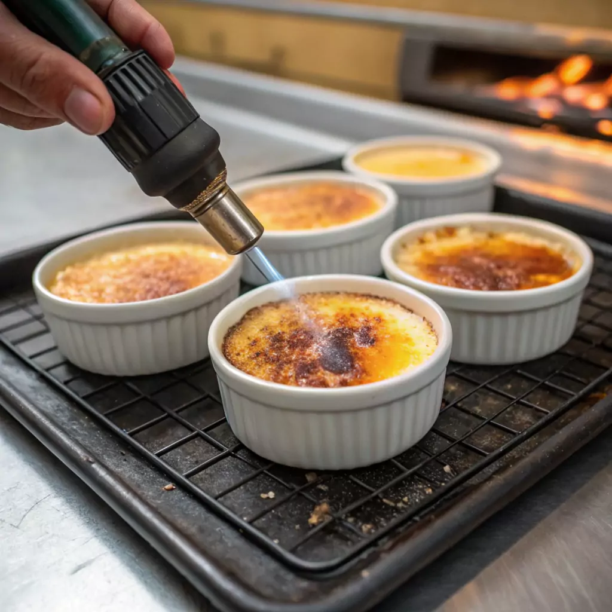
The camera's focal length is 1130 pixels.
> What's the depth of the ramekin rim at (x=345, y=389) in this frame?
about 0.404 metres
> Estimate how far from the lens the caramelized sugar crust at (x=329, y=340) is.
about 0.452 metres
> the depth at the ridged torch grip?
about 0.382 metres
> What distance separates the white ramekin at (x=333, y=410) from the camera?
about 0.406 metres
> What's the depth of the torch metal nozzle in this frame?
about 0.423 metres
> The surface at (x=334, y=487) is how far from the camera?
about 0.410 metres
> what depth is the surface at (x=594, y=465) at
about 0.425 metres
